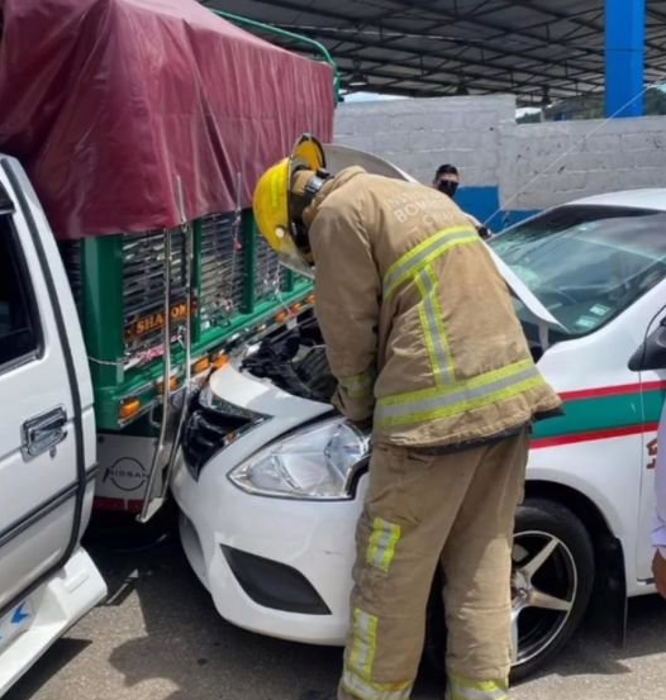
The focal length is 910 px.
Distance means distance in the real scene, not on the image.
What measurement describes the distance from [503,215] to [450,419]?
296 inches

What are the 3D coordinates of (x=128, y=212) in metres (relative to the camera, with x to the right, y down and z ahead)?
(-0.68, -0.46, 3.06)

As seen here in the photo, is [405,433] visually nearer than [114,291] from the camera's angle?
Yes

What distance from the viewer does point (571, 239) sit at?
153 inches

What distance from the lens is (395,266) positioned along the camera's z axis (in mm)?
2628

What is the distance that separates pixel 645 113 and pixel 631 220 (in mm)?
9134

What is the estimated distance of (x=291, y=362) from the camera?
3702mm

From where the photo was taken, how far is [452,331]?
2607mm

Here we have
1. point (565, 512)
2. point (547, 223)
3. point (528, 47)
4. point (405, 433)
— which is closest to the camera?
point (405, 433)

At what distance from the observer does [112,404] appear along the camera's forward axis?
3126mm

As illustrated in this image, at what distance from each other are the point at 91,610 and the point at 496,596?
1591mm

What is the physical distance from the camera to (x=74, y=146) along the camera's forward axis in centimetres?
306

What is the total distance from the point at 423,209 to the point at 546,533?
1.17 metres

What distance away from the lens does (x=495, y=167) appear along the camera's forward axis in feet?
31.9

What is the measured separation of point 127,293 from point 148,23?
944 mm

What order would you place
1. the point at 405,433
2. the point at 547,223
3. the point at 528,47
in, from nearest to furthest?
the point at 405,433, the point at 547,223, the point at 528,47

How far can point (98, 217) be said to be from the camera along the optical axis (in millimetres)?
3041

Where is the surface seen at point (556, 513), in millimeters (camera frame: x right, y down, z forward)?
(747, 546, 3039)

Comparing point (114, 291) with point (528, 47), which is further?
point (528, 47)

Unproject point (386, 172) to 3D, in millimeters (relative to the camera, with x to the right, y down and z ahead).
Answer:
(203, -668, 3425)

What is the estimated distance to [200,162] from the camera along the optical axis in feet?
11.9

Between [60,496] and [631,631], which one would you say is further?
[631,631]

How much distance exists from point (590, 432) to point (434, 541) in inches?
28.4
